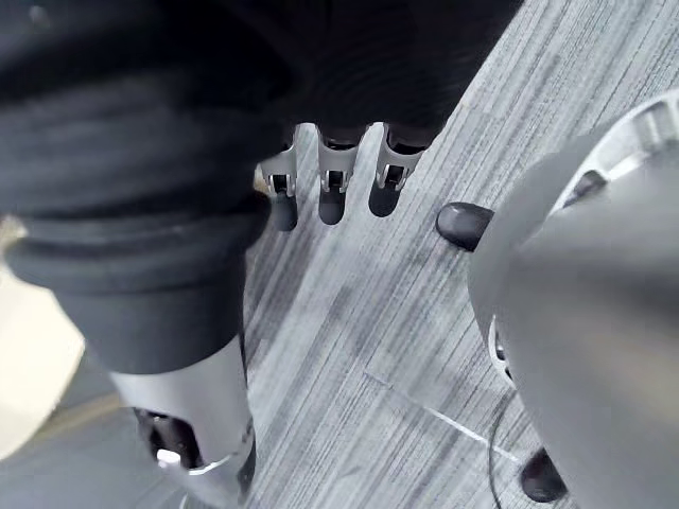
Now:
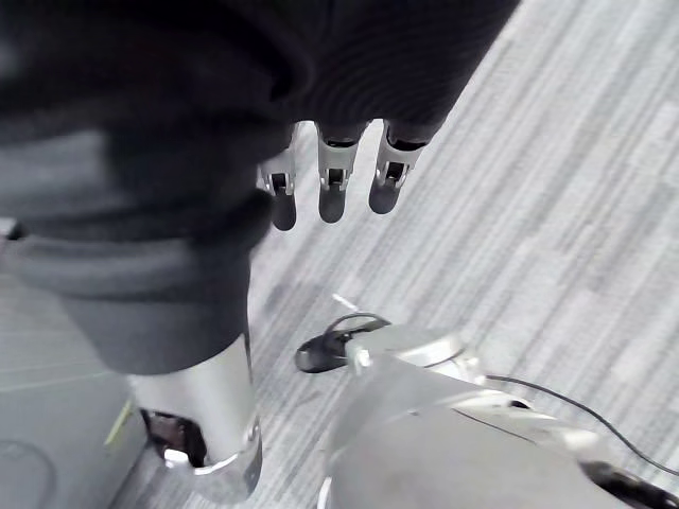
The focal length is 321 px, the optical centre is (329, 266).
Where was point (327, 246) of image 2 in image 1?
[354, 310]
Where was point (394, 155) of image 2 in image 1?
on the gripper
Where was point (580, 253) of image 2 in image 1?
hidden
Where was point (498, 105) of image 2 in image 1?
[559, 130]
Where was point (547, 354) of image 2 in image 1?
hidden
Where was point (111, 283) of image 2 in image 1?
on the gripper
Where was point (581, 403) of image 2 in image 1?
hidden
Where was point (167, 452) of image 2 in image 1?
on the gripper
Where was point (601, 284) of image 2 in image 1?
hidden
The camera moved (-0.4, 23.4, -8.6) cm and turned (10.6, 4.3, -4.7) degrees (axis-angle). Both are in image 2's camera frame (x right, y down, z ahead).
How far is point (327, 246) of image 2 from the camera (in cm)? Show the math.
Match in image 1: (354, 310)
Lens distortion: small
Without the rotation = (354, 310) rotated by (-10.6, -4.3, 4.7) degrees = (324, 374)
Disparity in y = 374 - 246 = 128 px
Pixels from centre = 374 - 266 = 108 px
Depth = (focal length * move down - pixels from centre * move ahead) / disparity = (321 * 23.4 - 108 * (-8.6)) / 128 = (7511.4 - (-928.8)) / 128 = 8440.2 / 128 = 65.9 cm
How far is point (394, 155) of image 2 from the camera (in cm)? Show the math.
Match in image 1: it moves with the camera, so can't triangulate
Depth: about 12.3 cm
